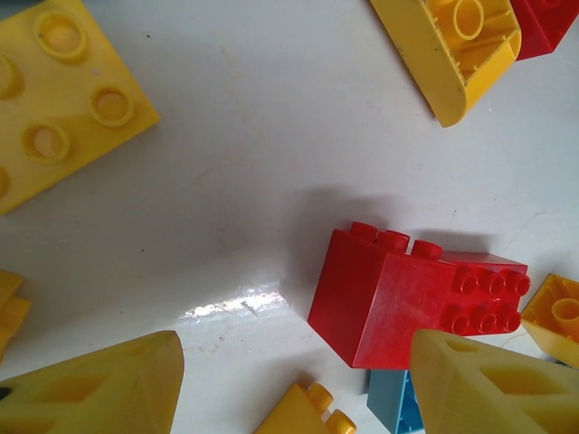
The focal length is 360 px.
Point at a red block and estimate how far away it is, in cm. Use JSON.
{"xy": [407, 298], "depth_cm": 11.2}
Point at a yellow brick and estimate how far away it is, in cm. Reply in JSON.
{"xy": [63, 99], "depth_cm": 7.8}
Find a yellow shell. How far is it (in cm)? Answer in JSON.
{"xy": [452, 45], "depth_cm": 11.7}
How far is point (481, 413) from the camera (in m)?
0.06
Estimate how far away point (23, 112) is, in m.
0.08
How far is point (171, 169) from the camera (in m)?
0.11
